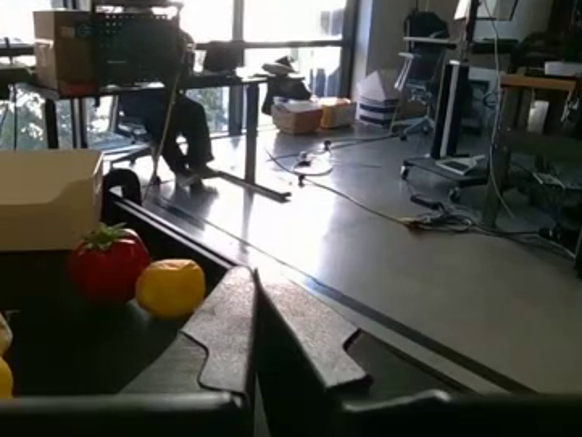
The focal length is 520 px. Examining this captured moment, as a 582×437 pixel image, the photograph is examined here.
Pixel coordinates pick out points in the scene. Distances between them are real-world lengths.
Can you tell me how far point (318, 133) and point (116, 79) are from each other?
302.4 centimetres

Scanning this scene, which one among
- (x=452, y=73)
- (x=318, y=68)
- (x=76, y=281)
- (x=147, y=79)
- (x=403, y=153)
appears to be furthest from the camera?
(x=318, y=68)

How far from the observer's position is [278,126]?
5.026 meters

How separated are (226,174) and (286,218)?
2.237 feet

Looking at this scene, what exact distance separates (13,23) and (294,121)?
8.614ft

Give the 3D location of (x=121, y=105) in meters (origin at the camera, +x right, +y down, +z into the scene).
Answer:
(-1.146, -0.766, 3.395)

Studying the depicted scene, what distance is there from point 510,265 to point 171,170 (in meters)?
1.943

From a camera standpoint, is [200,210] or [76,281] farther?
[200,210]

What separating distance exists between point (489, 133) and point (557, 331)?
3.022m

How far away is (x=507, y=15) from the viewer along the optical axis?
10.615ft

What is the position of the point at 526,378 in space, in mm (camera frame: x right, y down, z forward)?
(758, 521, 1857)

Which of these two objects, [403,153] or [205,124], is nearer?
[205,124]

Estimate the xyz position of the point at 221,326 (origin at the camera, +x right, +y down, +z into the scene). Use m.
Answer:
(-0.010, 0.016, 0.076)

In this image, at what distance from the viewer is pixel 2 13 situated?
3.030 meters

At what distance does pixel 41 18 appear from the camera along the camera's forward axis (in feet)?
7.791

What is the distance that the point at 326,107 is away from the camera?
5.218 metres

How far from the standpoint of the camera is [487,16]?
325.9cm

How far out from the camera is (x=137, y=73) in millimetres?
2458

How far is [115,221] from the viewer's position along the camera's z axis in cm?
62.6

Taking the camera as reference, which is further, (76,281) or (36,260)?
(36,260)

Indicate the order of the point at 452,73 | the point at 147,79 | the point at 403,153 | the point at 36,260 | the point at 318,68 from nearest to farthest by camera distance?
the point at 36,260 < the point at 147,79 < the point at 452,73 < the point at 403,153 < the point at 318,68

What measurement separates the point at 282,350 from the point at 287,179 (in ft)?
12.075

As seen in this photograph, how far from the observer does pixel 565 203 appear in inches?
118.54
